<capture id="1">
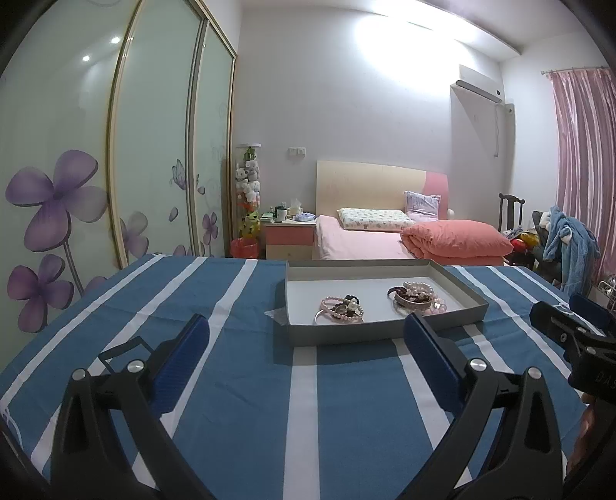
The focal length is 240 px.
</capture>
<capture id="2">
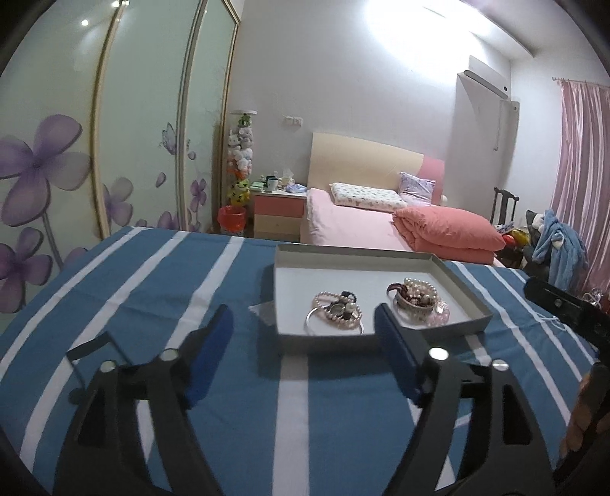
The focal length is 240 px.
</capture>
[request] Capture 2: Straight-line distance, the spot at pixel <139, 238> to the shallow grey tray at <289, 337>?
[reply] 0.42 m.
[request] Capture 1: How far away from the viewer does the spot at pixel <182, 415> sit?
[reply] 0.16 m.
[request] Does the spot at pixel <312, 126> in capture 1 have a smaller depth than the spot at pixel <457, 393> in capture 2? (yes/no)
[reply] No.
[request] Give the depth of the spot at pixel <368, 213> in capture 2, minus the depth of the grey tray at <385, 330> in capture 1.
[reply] 1.50 m.
